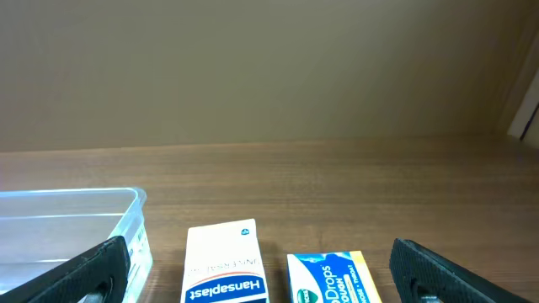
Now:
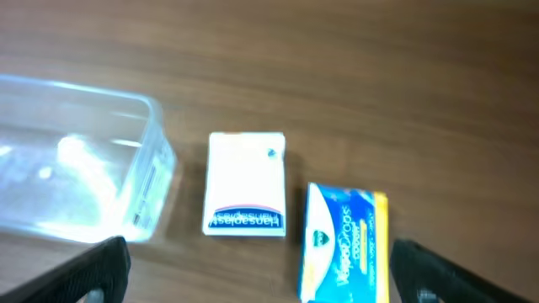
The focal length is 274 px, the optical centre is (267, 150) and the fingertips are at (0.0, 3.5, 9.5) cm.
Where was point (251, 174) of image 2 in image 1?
[228, 249]
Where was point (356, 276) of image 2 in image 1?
out of view
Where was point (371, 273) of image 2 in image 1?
out of view
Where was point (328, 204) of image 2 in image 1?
[307, 266]
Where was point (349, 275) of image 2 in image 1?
out of view
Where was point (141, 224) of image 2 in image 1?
out of view
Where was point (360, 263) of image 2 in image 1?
out of view
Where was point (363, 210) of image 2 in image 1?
[342, 265]
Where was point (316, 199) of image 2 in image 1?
[294, 265]
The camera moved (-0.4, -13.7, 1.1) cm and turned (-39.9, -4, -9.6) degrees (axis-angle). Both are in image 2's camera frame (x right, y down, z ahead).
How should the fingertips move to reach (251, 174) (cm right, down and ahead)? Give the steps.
In image 1: (228, 249)
Lens distortion: small
Without the rotation = (228, 249) rotated by (39.9, 4, 9.6) degrees = (249, 44)
Disparity in y = 44 − 174 = -130 px
Pixels from centre = 44 − 150 = -106 px
Depth = (focal length × move down − pixels from centre × move ahead) / disparity = (274 × (-13.7) − (-106) × 1.1) / (-130) = (-3753.8 − (-116.6)) / (-130) = -3637.2 / (-130) = 28.0 cm
Right of the camera = (x − centre x) × depth / focal length = (251 − 267) × 28.0 / 274 = -1.6 cm
Down from the camera = (y − centre y) × depth / focal length = (174 − 150) × 28.0 / 274 = 2.5 cm
Offset = (right, down, depth) − fingertips = (-1.6, 2.5, 28.0) − (0.0, 3.5, 9.5) = (-1.6, -1.0, 18.5) cm
Between the fingers? no
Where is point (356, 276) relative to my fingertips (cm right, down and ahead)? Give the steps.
In image 1: out of view, so can't triangulate
Depth ≈ 25.3 cm
Right of the camera = (x − centre x) × depth / focal length = (356 − 267) × 25.3 / 274 = 8.2 cm
Down from the camera = (y − centre y) × depth / focal length = (276 − 150) × 25.3 / 274 = 11.6 cm
Offset = (right, down, depth) − fingertips = (8.2, 11.6, 25.3) − (0.0, 3.5, 9.5) = (8.2, 8.1, 15.8) cm
Between the fingers? no
